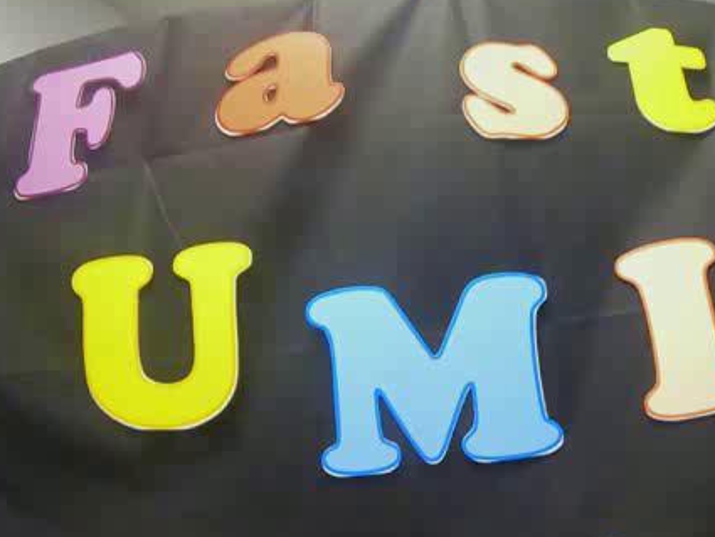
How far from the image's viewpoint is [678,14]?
0.839m

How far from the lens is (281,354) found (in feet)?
2.613

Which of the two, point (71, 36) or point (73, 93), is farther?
point (71, 36)

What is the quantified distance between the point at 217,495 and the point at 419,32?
95.8 centimetres

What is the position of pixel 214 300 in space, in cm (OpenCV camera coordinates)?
(-22.5, 5.2, 84.3)

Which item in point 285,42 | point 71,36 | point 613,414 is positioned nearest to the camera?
point 613,414

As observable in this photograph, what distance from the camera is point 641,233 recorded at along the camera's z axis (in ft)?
2.366

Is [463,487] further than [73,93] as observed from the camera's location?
No

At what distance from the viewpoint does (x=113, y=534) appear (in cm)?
75.5

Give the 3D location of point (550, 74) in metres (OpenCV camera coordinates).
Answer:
(0.313, -0.392, 0.857)

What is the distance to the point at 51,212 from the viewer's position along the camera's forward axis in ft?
3.110

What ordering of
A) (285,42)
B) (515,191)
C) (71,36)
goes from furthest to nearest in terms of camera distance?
(71,36), (285,42), (515,191)

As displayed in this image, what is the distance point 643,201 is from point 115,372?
88.1 cm

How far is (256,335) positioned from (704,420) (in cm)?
65.7

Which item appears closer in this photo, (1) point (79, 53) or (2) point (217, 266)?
(2) point (217, 266)

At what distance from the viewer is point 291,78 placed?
961mm

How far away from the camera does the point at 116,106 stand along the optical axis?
1006mm

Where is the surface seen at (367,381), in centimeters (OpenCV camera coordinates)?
(1.2, 17.8, 75.3)

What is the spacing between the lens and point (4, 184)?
99.2 centimetres

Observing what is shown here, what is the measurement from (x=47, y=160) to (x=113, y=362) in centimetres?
51.4

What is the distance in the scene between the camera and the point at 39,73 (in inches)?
42.41

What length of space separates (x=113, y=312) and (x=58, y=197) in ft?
1.022

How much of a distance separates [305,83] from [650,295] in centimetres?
70.8
